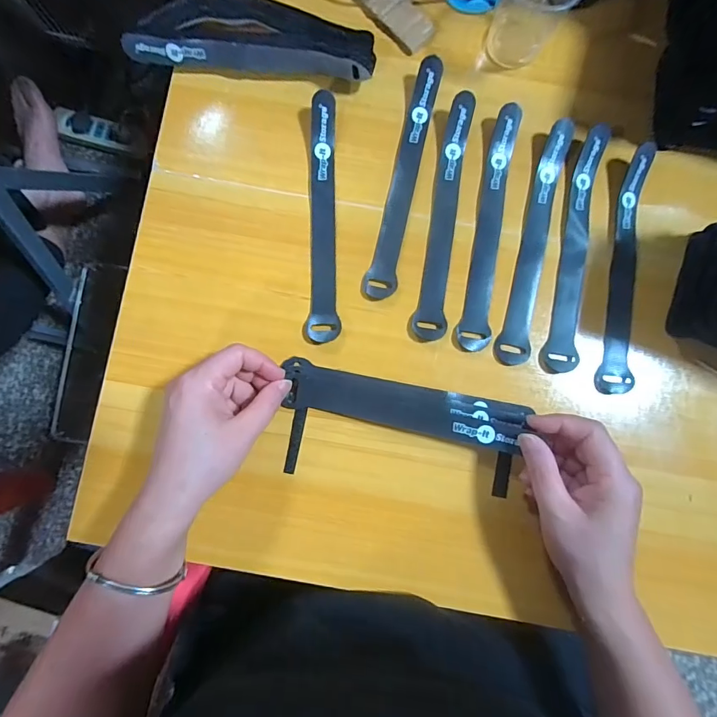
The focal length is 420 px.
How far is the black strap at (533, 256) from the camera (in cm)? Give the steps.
Endpoints: (557, 121), (509, 365)
Physical span ≈ 20.4 cm
Span in pixels = √((557 - 509)² + (365 - 121)²) = 249 px
Distance = focal length × physical span / span in pixels = 420 × 20.4 / 249 = 34.4 cm
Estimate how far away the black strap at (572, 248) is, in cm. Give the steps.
Endpoints: (592, 128), (556, 374)
Physical span ≈ 20.3 cm
Span in pixels = √((592 - 556)² + (374 - 128)²) = 249 px
Distance = focal length × physical span / span in pixels = 420 × 20.3 / 249 = 34.2 cm
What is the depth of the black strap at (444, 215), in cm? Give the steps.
Endpoints: (458, 93), (425, 342)
Physical span ≈ 20.5 cm
Span in pixels = √((458 - 425)² + (342 - 93)²) = 251 px
Distance = focal length × physical span / span in pixels = 420 × 20.5 / 251 = 34.3 cm
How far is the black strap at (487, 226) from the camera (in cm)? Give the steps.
Endpoints: (512, 103), (470, 351)
Physical span ≈ 20.7 cm
Span in pixels = √((512 - 470)² + (351 - 103)²) = 252 px
Distance = focal length × physical span / span in pixels = 420 × 20.7 / 252 = 34.5 cm
